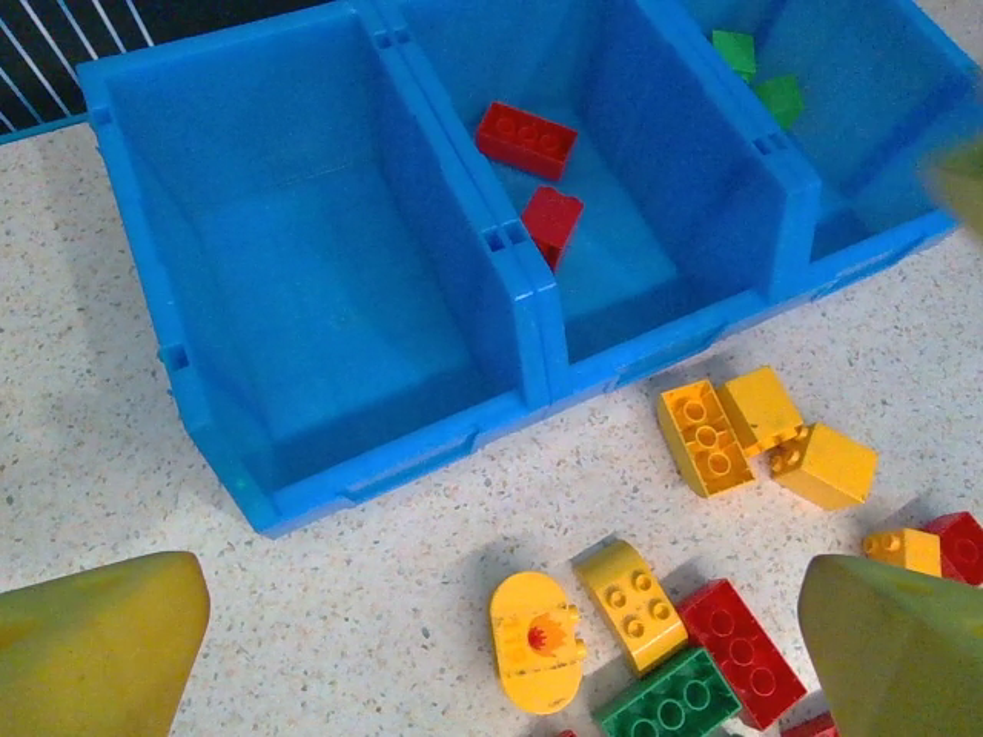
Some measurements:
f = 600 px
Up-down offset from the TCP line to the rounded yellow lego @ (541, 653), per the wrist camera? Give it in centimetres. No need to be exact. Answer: 18 down
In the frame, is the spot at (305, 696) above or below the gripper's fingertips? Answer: below
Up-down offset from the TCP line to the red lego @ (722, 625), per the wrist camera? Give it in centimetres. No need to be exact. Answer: 18 down
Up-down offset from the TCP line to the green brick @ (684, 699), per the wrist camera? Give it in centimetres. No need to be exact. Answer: 20 down
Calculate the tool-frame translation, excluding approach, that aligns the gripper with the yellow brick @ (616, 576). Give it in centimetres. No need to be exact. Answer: 6 to the right, 16 down
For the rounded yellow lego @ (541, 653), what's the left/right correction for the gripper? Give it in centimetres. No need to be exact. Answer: 2 to the right
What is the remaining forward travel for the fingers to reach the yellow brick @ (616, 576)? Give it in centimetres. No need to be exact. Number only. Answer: 16
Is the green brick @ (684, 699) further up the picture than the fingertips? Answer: no
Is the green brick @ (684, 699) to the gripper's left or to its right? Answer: right
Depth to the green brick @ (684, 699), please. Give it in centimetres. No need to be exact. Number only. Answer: 29
